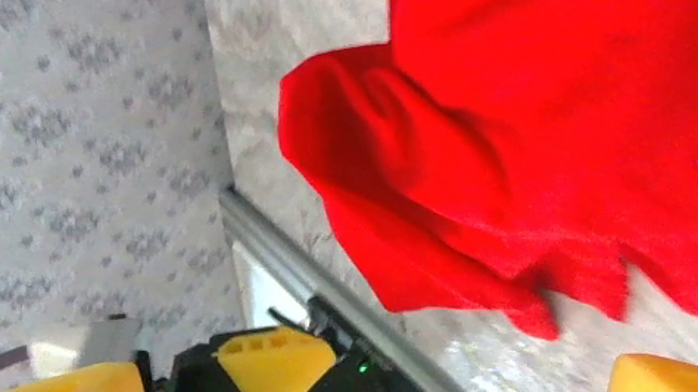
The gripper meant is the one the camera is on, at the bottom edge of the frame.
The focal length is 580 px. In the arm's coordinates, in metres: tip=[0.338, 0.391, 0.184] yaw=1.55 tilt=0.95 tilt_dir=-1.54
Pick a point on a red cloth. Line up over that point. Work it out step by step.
Red cloth: pixel (601, 87)
Going straight down, the gripper lands at: (659, 217)
Gap right in the picture ≈ -0.016 m
Gap up in the picture ≈ 0.030 m
Picture right, in the arm's axes = (cos(yaw), sin(yaw)) = (cos(1.55), sin(1.55)) = (0.021, 1.000)
Picture up, in the arm's axes = (-sin(yaw), cos(yaw)) = (-1.000, 0.021)
Move = gap right × picture right + gap up × picture up = -0.016 × (0.021, 1.000) + 0.030 × (-1.000, 0.021) = (-0.030, -0.015) m
Target = tip + move = (0.338, 0.391) + (-0.030, -0.015) = (0.308, 0.376) m
Distance to move = √((-0.030)² + (-0.015)²) = 0.034 m
Lined up already (within 0.02 m)? 0.034 ≥ 0.02, so no
